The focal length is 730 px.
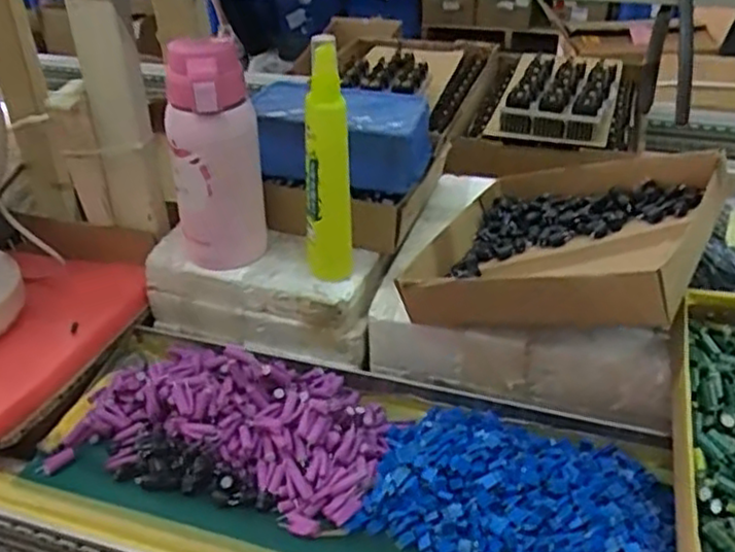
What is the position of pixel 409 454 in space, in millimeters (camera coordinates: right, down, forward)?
(31, 132, 536)

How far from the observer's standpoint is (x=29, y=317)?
69.5 centimetres

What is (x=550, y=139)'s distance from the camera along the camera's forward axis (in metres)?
0.918

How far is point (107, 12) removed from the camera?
61.4 cm

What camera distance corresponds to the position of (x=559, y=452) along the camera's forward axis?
525 mm

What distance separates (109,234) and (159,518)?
32.6 cm

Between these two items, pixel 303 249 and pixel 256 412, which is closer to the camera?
pixel 256 412

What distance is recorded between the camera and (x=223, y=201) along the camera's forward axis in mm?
648

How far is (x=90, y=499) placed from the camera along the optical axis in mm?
530

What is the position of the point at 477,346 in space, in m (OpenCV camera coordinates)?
(0.094, 0.061, 0.625)

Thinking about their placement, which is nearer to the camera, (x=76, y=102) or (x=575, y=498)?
(x=575, y=498)

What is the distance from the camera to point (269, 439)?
55.3 centimetres

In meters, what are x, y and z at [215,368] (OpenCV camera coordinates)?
(-0.124, 0.076, 0.597)

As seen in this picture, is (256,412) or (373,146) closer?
(256,412)

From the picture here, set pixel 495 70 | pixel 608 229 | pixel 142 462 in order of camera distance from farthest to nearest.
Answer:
pixel 495 70, pixel 608 229, pixel 142 462

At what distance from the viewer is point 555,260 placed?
25.67 inches

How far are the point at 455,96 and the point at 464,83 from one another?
0.209 ft

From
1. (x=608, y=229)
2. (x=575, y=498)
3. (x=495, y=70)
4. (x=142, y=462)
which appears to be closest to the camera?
(x=575, y=498)

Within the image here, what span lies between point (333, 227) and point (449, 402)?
0.601ft

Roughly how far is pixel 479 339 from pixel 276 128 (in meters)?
0.287

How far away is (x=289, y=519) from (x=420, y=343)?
0.636 feet

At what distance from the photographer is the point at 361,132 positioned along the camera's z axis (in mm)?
682

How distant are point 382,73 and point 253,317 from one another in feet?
1.537
